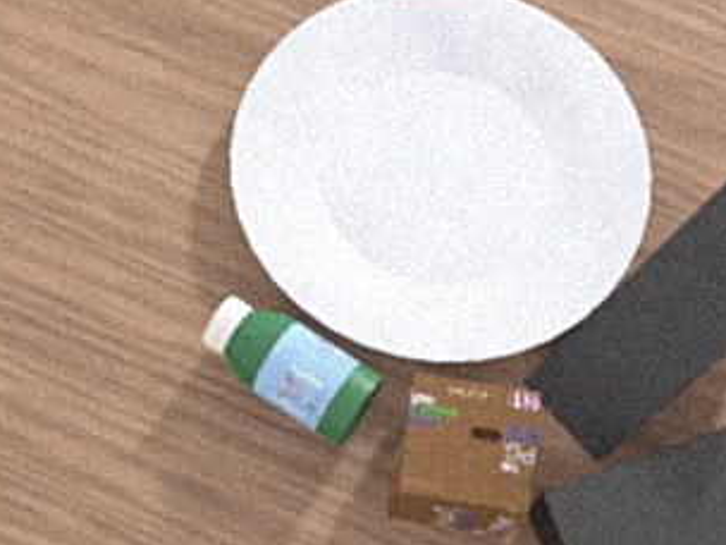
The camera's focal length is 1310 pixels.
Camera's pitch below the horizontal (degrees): 66
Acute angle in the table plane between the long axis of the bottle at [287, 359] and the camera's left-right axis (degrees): 33
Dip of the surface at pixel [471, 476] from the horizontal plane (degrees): 0
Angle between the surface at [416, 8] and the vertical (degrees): 70
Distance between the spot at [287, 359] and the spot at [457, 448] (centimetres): 10.2
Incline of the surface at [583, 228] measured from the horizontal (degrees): 19
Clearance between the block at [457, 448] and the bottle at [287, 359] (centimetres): 1.5
